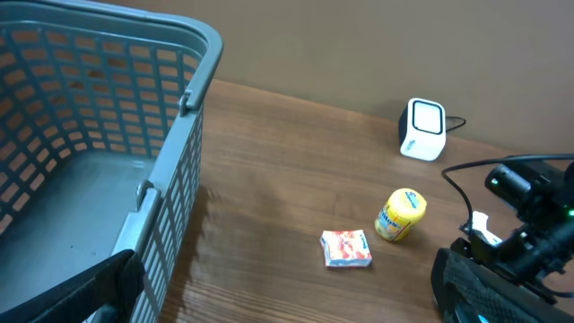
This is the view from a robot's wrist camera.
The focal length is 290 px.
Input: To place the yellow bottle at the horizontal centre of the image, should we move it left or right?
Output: Left
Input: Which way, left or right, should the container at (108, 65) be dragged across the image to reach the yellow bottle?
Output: Right
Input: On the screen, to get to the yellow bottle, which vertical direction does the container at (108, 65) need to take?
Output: Down
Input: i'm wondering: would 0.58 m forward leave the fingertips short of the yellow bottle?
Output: No
